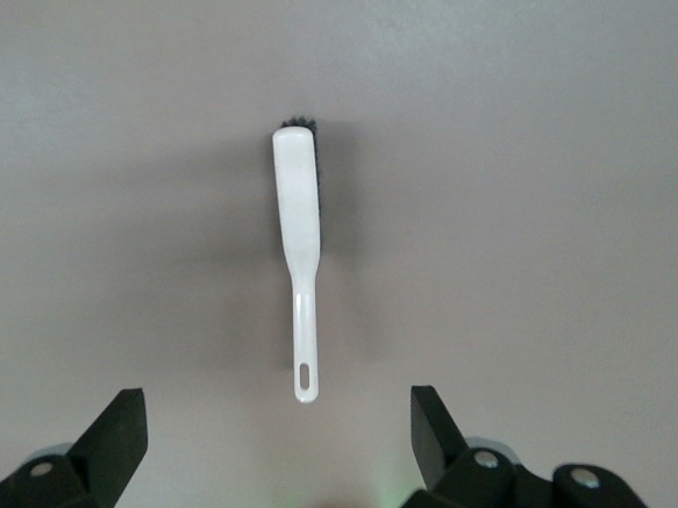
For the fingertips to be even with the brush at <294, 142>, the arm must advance 0.285 m.
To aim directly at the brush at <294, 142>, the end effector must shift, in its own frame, up.
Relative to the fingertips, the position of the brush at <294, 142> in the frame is higher.
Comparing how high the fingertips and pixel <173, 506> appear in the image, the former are higher.
